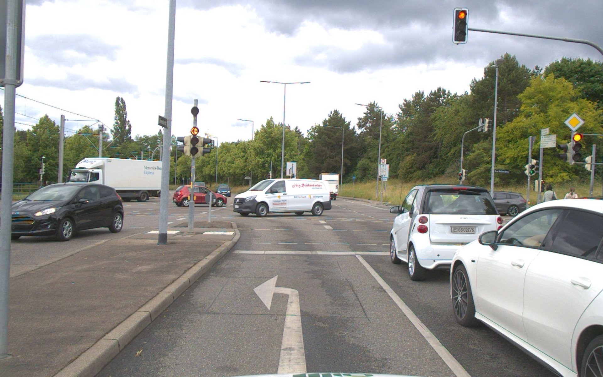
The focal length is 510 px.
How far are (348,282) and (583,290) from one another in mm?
4871

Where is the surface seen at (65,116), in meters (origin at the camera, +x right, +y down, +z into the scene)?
(-22.15, -6.00, 46.58)

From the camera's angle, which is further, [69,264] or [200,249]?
[200,249]

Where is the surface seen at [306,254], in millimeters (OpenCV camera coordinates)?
(-3, 1459, 11156)

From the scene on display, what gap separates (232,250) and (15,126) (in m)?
8.16

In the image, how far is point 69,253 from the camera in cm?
1095

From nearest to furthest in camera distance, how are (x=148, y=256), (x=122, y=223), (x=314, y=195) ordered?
(x=148, y=256)
(x=122, y=223)
(x=314, y=195)

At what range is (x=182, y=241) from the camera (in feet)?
40.1

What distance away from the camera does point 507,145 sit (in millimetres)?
57463

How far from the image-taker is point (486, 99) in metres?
61.0

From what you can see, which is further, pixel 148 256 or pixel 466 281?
pixel 148 256

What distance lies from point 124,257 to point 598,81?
235 feet

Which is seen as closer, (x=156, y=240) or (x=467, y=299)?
(x=467, y=299)

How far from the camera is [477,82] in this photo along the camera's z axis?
63823 mm

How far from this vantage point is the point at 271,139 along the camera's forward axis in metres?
69.8

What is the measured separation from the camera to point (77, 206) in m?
13.6

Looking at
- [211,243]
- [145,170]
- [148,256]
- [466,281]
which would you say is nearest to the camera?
[466,281]

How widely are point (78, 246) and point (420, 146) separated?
69940mm

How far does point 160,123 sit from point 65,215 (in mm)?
4267

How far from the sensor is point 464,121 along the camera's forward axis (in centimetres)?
6246

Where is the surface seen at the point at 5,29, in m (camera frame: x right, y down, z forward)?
(-2.34, -1.15, 3.95)

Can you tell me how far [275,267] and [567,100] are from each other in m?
57.5

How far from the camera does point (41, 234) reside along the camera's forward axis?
1298 cm
